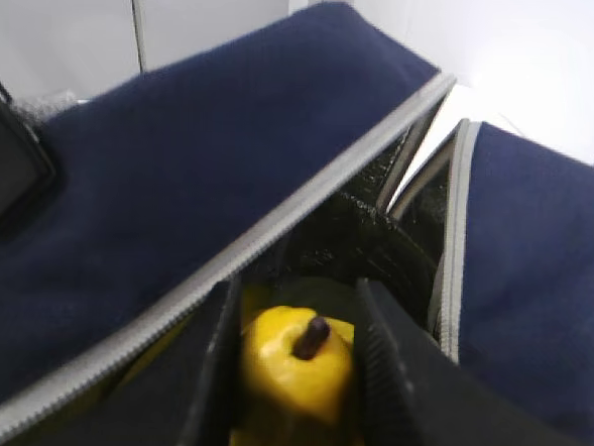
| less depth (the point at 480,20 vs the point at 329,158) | the point at 329,158 |
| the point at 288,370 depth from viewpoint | 9.5 cm |
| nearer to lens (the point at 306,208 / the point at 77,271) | the point at 77,271 |
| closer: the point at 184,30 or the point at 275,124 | the point at 275,124 |
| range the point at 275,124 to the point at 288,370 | 7.2 cm |
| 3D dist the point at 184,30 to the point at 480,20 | 55.2 cm |
